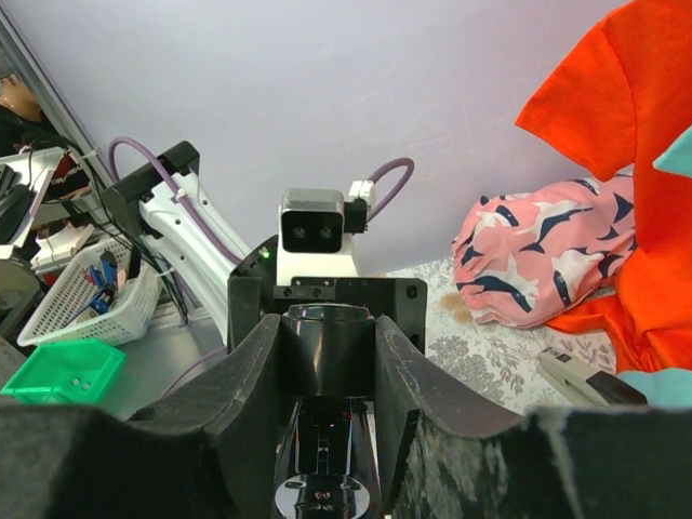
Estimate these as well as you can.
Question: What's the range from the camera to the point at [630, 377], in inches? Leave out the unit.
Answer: 21.7

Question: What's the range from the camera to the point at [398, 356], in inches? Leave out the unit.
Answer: 4.0

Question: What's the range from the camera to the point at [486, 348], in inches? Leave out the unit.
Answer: 27.0

